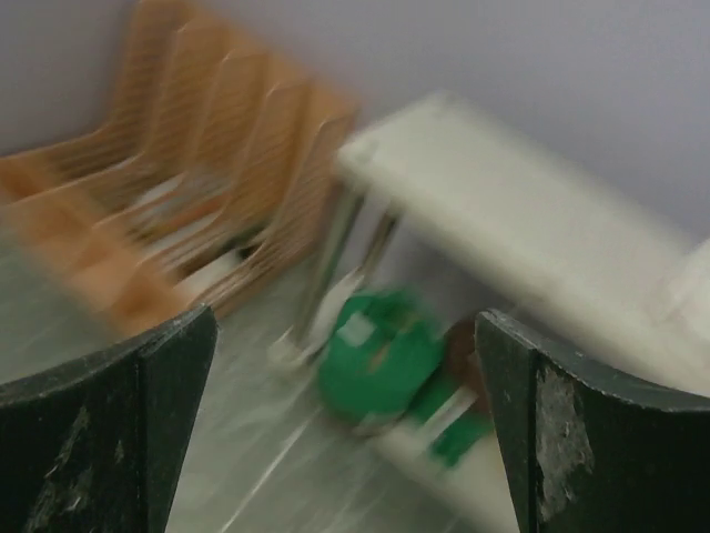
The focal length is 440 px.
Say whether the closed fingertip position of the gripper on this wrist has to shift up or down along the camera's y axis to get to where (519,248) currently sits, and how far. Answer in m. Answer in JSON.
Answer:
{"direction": "up", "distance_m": 0.027}

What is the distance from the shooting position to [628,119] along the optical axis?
0.467 metres

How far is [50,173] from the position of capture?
0.592 metres

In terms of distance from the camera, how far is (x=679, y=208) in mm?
483

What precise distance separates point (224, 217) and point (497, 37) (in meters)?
0.424

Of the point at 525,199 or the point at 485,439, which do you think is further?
the point at 485,439

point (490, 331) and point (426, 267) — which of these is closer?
point (490, 331)

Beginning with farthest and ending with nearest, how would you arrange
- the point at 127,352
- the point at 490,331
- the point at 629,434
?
the point at 490,331
the point at 127,352
the point at 629,434

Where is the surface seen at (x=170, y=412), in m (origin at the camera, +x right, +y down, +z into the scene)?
(-0.049, 0.038, 0.111)

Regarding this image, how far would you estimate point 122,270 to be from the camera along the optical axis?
50.7 centimetres

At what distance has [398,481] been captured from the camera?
1.673ft

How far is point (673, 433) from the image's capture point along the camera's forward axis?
0.059 metres

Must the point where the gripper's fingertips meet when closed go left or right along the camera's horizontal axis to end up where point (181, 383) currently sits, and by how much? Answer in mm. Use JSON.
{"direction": "left", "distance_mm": 46}

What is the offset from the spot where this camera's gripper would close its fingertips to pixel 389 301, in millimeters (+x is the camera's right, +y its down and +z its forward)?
(30, 21, 287)

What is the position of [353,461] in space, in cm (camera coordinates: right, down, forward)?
(-1.2, 23.3, 51.2)

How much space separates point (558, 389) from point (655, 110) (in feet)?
1.584

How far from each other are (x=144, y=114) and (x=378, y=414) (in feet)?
1.847

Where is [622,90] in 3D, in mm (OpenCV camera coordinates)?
(275, -183, 456)

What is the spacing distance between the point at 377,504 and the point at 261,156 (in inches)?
17.86

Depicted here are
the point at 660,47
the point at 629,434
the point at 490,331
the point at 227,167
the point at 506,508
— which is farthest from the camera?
the point at 227,167

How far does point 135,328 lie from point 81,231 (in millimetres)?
147

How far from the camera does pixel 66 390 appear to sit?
73 millimetres

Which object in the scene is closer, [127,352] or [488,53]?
[127,352]

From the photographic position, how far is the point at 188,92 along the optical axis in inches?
24.32

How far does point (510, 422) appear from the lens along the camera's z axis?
0.390ft

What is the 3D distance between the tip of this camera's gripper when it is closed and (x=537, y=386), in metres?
0.066

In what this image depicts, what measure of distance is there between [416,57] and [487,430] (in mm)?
454
